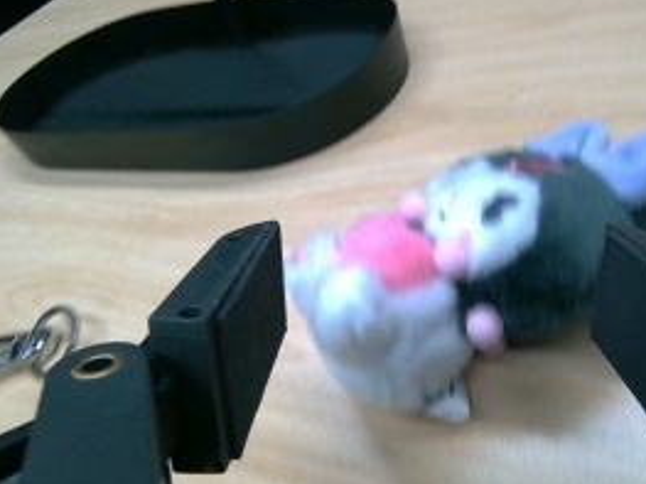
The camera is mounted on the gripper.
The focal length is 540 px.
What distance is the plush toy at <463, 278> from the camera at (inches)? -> approximately 5 inches
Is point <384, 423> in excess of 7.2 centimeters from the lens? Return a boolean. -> true
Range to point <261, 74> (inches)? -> approximately 14 inches
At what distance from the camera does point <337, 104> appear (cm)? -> approximately 26 centimeters
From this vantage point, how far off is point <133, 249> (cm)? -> approximately 28 centimeters
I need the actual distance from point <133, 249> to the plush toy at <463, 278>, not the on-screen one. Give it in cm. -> approximately 19 centimeters
